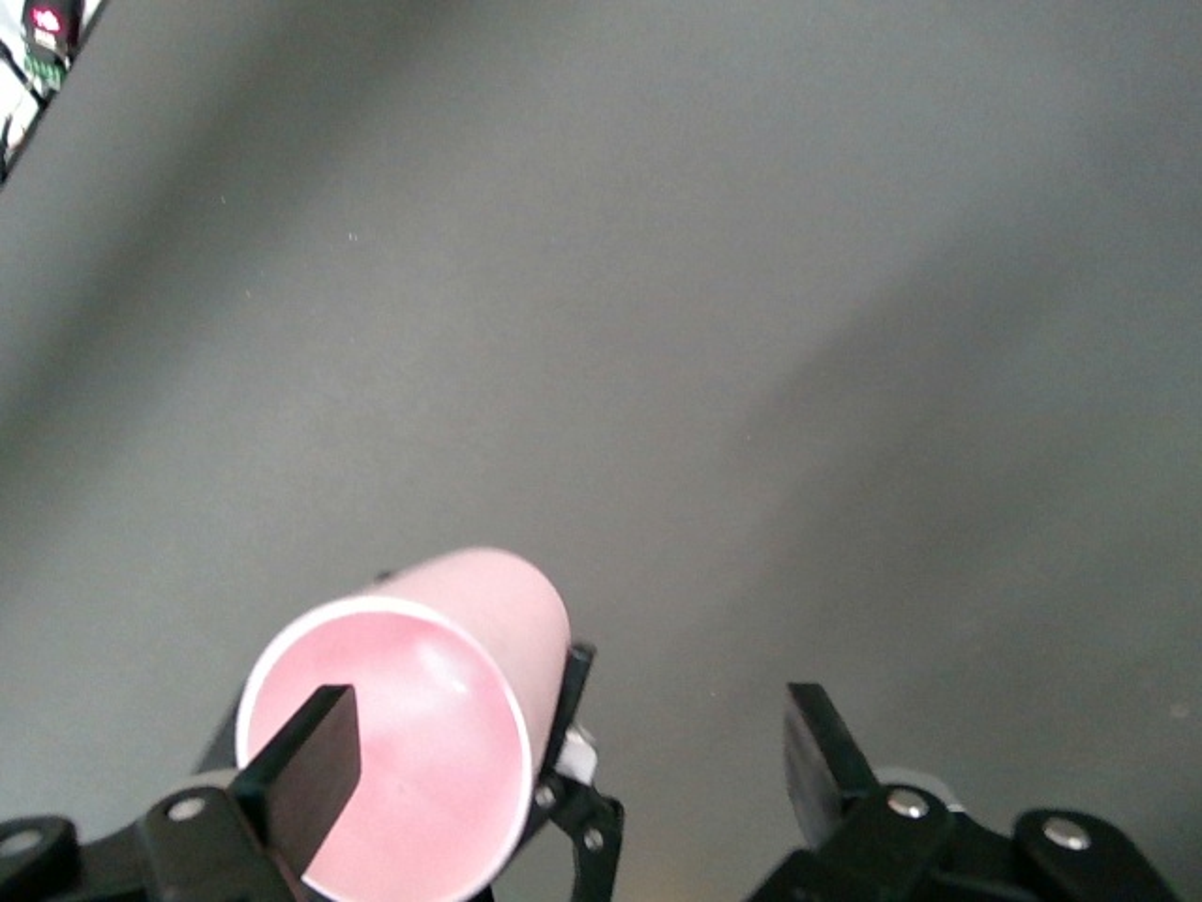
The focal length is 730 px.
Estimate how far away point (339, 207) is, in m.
0.564
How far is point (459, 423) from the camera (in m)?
0.600
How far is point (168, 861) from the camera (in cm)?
9.5
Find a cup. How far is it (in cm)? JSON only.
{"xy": [404, 743], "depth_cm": 23.0}
